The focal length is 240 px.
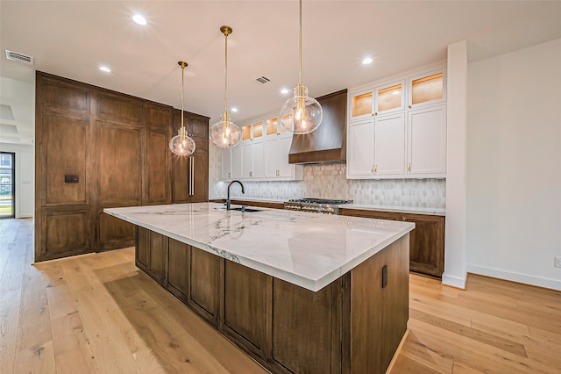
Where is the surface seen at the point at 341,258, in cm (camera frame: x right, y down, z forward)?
(25, 29, 98)

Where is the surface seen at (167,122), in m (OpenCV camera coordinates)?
(-2.34, -1.34, 5.00)

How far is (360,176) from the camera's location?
3910mm

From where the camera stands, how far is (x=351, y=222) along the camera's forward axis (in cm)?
196

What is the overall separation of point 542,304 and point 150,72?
5415 mm

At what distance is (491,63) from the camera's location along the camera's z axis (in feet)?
10.2

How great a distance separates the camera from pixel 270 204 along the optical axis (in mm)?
4980

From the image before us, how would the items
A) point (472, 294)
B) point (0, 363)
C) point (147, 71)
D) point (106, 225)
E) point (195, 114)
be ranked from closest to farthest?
point (0, 363)
point (472, 294)
point (147, 71)
point (106, 225)
point (195, 114)

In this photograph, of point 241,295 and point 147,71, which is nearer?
point 241,295

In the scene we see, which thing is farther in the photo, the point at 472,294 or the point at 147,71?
the point at 147,71

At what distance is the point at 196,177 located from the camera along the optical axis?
5.61 m

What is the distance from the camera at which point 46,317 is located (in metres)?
2.12

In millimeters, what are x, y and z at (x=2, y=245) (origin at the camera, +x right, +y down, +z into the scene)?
(-5267, 1103, 4555)

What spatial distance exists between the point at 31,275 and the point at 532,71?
6.67 m

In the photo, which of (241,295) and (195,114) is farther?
(195,114)

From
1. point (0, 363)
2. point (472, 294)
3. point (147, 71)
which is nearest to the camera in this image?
point (0, 363)

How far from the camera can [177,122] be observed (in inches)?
204

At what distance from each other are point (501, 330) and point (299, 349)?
185cm

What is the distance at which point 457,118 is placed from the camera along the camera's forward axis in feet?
9.30

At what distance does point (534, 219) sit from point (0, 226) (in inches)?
437

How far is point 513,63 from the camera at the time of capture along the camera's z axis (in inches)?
116

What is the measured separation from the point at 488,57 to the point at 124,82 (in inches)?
206

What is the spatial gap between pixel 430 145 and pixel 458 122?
442 millimetres
